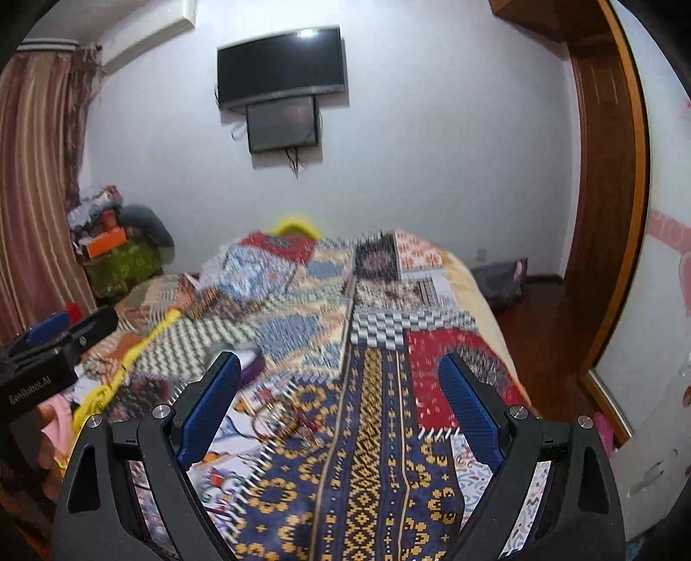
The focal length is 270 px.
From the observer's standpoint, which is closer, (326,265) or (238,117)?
(326,265)

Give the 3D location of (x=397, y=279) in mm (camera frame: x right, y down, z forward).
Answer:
(173, -15, 749)

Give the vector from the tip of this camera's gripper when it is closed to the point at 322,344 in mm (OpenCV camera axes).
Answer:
(-22, 53, 267)

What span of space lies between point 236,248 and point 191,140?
3.759 feet

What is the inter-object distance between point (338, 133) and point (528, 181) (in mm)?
1308

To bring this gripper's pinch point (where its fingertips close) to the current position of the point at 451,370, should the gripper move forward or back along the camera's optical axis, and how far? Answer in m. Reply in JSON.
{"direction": "back", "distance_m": 0.022}

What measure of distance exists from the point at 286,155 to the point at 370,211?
602mm

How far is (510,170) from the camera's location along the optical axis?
136.2 centimetres

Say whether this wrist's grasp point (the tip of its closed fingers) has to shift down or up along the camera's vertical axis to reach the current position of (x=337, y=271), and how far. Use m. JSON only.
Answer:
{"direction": "up", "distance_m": 0.080}

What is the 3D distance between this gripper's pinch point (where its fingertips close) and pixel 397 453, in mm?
168

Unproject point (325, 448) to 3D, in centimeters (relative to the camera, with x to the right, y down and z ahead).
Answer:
(-1.1, 16.2, 22.9)

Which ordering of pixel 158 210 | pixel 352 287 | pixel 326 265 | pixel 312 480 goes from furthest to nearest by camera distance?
pixel 158 210 > pixel 326 265 > pixel 352 287 > pixel 312 480

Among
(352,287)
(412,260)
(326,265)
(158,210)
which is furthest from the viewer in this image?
(158,210)

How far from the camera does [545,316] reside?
1.377m

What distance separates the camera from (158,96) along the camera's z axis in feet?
3.808

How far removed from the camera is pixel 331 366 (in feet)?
1.169

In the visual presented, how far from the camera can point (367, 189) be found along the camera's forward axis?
1485mm

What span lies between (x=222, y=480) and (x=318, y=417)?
13.0cm

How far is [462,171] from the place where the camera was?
4.586 ft

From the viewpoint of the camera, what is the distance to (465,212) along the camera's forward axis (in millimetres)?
1518

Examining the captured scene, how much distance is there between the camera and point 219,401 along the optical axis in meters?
0.091

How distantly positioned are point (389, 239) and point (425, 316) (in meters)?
0.478

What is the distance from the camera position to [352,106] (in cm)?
126.2

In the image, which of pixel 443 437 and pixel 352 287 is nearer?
pixel 443 437

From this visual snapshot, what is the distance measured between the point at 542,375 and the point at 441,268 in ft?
3.015

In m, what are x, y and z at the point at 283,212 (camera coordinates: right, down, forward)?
(-0.326, -0.437, 1.559)

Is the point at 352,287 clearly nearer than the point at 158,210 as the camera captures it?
Yes
